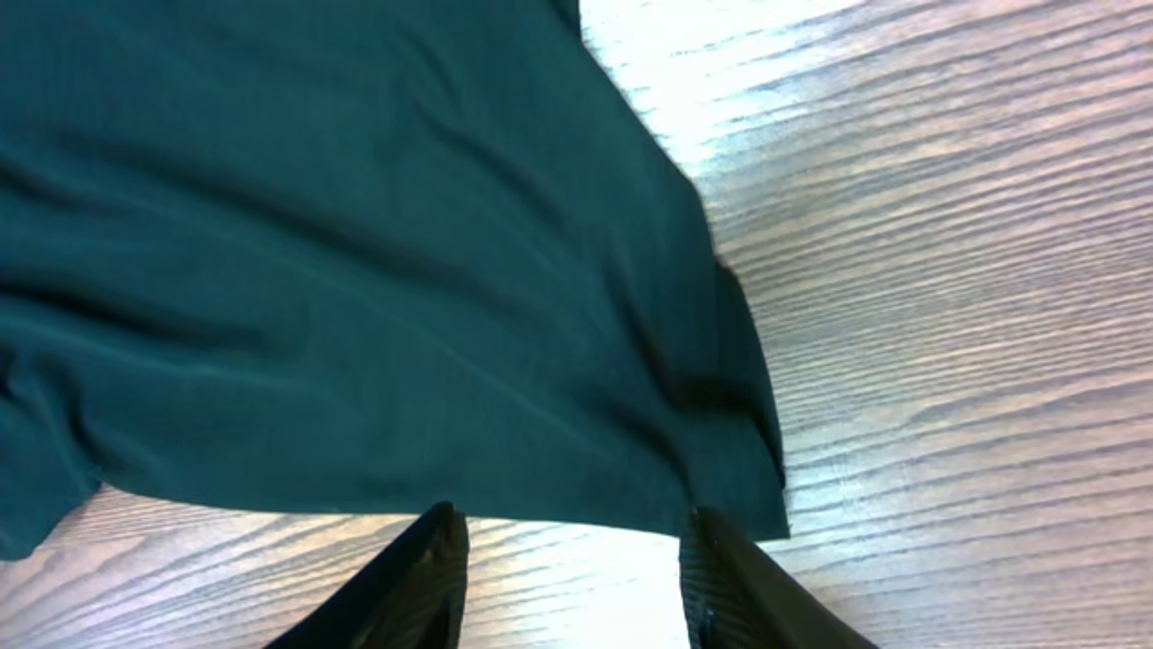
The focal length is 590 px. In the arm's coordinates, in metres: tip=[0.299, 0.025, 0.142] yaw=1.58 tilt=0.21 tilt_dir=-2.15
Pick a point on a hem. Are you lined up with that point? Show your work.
Hem: pixel (721, 487)
Spot straight below the gripper: (637, 296)
Error right in the picture ~ 0.039 m
Error up in the picture ~ -0.082 m
Picture right, in the arm's axes = (cos(yaw), sin(yaw)) = (cos(1.58), sin(1.58)) = (-0.009, 1.000)
Picture up, in the arm's axes = (-sin(yaw), cos(yaw)) = (-1.000, -0.009)
Move = error right * picture right + error up * picture up = 0.039 * (-0.009, 1.000) + (-0.082) * (-1.000, -0.009) = (0.082, 0.040) m
Goal = tip + move = (0.299, 0.025) + (0.082, 0.040) = (0.381, 0.065) m
Distance to move = sqrt(0.082**2 + 0.040**2) = 0.091 m
Lined up (within 0.02 m)? 0.091 >= 0.02, so no
